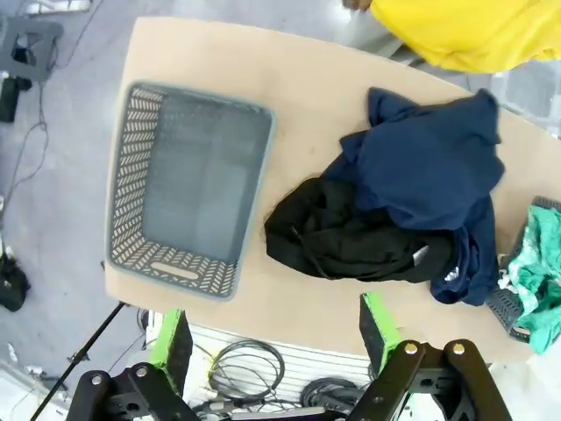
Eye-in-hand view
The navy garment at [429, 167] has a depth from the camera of 43.6 cm.
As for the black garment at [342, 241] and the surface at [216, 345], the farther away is the surface at [216, 345].
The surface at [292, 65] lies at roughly 49.4 cm from the camera.
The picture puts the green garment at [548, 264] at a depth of 42.7 cm.
